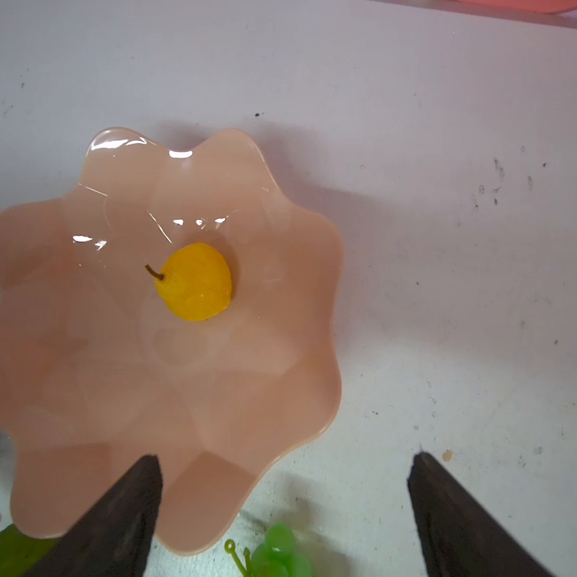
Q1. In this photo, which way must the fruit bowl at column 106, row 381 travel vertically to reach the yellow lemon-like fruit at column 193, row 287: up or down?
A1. up

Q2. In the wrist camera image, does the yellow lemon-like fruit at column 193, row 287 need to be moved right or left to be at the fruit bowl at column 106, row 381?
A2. left

